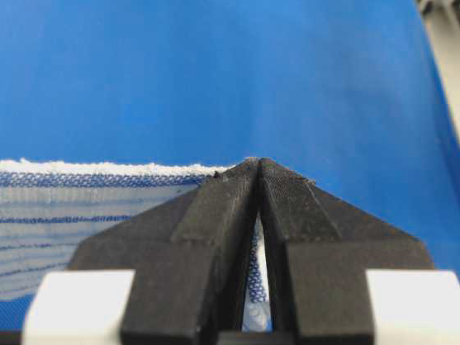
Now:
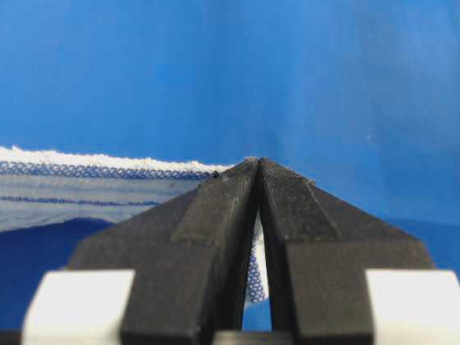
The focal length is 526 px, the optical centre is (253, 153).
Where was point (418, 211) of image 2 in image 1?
hidden
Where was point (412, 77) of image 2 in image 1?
[372, 98]
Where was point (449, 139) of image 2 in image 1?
[409, 158]
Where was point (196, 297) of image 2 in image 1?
on the gripper
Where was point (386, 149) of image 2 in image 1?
[346, 173]
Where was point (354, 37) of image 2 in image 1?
[314, 61]
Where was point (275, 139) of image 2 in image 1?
hidden
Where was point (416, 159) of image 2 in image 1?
[376, 181]
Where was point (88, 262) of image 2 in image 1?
on the gripper
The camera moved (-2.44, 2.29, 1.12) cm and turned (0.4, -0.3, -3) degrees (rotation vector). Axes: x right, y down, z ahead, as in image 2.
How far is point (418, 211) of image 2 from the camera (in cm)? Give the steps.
Match in image 1: hidden, so can't triangulate
Depth: about 34.4 cm
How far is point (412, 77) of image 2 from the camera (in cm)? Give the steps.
Match in image 1: (372, 98)
Lens distortion: small
With the camera's turn undone = (372, 98) rotated by (-0.4, 0.3, 3) degrees = (377, 108)
Disparity in x = 377 - 412 = -35 px
Pixels from centre = 377 - 253 = 124 px
Depth = (focal length * move right - pixels from centre * move ahead) / disparity = (526 * (-2.44) - 124 * 1.12) / (-35) = (-1283.44 - 138.88) / (-35) = -1422.32 / (-35) = 40.6 cm
